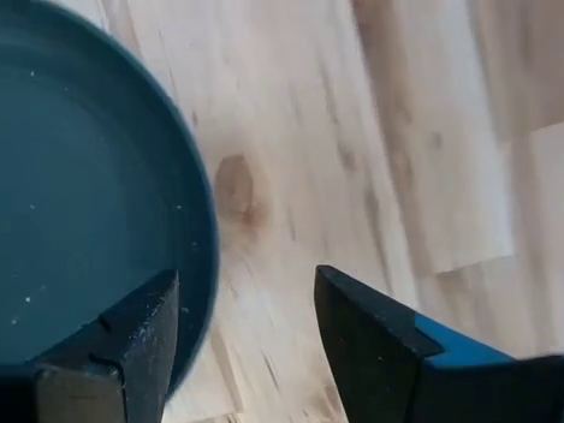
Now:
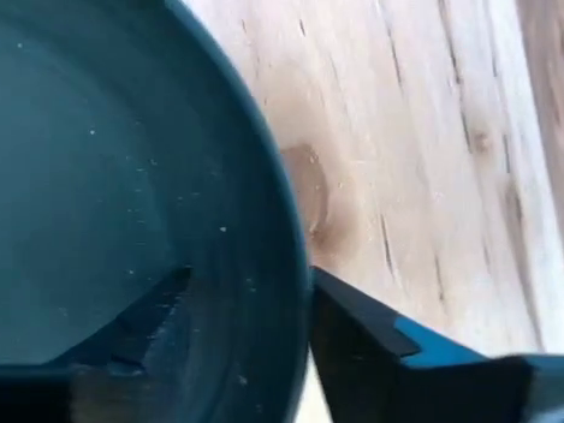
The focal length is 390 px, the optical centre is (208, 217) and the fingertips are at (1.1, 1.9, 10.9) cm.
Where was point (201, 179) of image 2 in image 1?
[168, 174]
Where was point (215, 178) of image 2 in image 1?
[175, 174]
